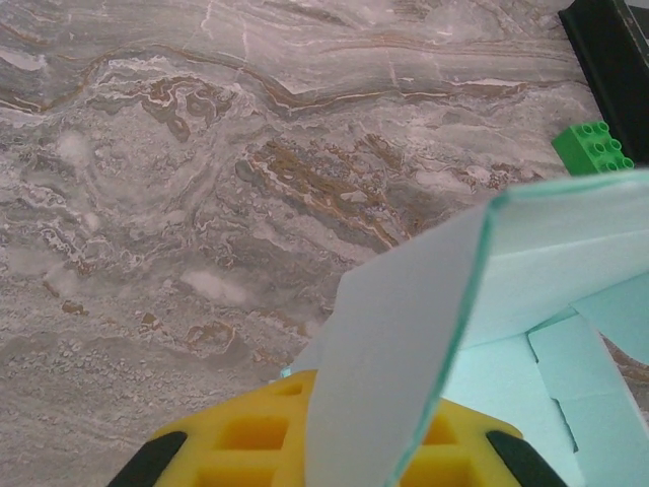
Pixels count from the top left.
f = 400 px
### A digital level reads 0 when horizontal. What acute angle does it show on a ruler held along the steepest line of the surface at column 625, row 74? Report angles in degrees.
86°.

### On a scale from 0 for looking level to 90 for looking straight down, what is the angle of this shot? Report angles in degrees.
64°.

